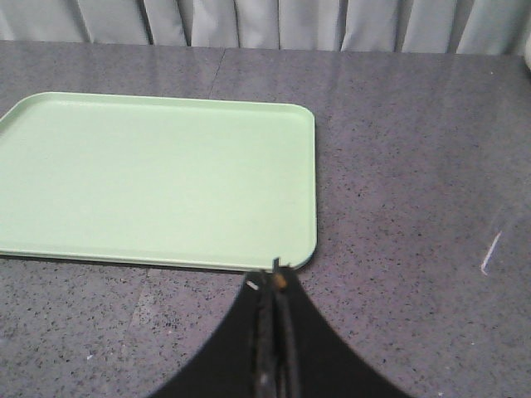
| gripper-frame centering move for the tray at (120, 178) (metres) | left by 0.152 and down by 0.067 |
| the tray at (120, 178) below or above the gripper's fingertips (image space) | above |
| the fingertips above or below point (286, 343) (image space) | above |
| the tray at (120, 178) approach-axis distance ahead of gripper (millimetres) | 301 |
